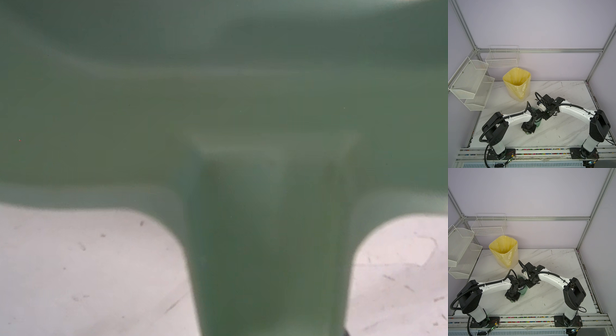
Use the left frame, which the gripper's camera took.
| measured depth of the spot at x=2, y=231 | 12.9cm |
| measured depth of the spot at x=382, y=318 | 13.3cm |
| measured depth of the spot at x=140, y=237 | 12.1cm |
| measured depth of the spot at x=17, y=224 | 12.5cm |
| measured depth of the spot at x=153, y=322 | 15.6cm |
